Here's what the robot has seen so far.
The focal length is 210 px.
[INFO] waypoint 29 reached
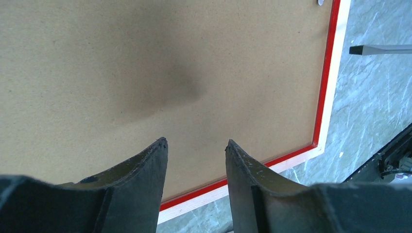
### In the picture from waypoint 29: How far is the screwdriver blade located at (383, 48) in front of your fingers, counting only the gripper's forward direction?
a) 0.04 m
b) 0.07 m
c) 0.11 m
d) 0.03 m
b

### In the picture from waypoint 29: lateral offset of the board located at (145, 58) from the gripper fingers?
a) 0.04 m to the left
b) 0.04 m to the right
a

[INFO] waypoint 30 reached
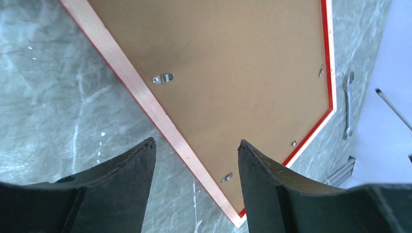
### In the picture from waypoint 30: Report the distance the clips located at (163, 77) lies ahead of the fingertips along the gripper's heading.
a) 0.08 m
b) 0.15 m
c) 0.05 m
a

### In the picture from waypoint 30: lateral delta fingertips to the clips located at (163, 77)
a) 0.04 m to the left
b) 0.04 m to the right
a

